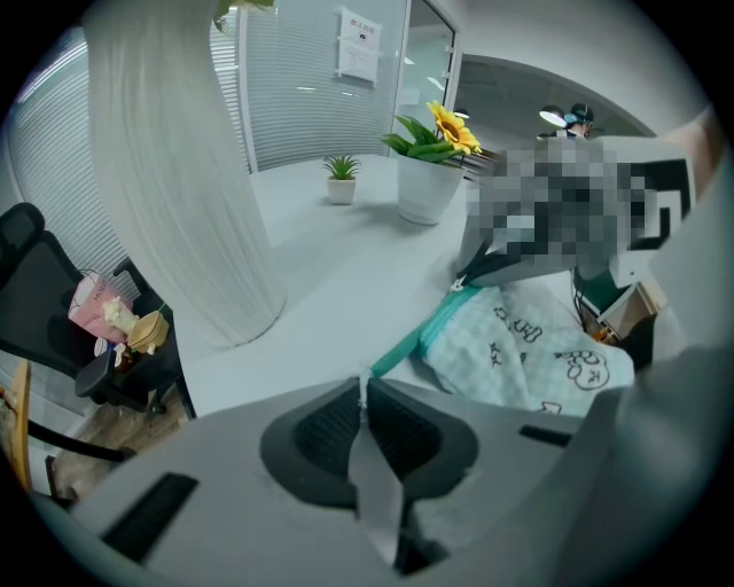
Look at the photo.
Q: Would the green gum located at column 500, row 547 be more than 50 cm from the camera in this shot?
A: No green gum in view
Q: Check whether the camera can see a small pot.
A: Yes
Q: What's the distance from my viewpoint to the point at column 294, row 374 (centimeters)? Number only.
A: 10.6
